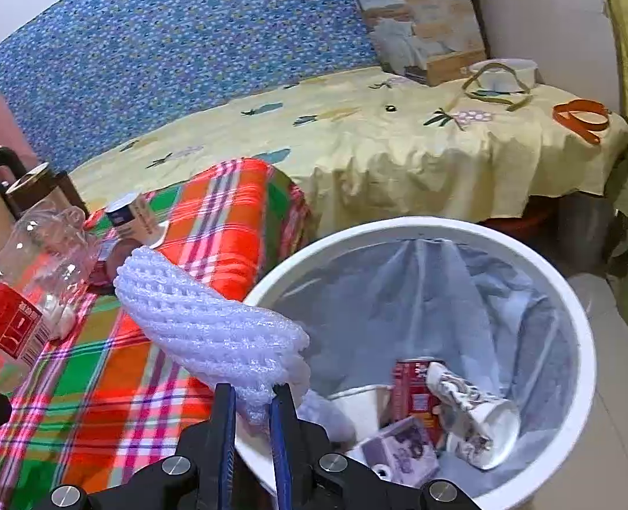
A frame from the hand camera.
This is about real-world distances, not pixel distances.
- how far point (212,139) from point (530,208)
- 94.8 centimeters
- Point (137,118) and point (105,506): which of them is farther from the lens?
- Point (137,118)
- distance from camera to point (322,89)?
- 126.2 centimeters
